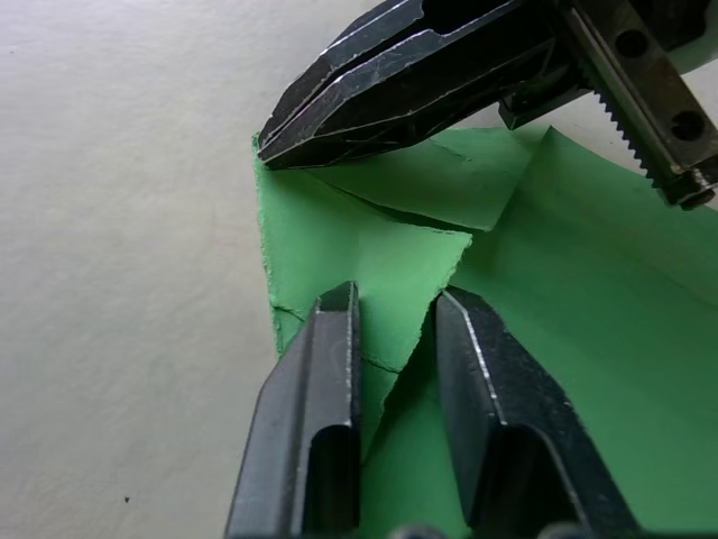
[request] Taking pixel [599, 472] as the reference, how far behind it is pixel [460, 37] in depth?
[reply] Roughly 0.035 m.
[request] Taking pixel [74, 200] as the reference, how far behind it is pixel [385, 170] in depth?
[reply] Roughly 0.020 m.
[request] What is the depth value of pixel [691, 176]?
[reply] The camera is 0.087 m from pixel [691, 176].
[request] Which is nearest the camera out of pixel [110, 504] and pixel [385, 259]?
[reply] That would be pixel [110, 504].
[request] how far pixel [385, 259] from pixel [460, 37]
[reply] Around 0.050 m.
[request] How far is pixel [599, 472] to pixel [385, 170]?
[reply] approx 0.092 m
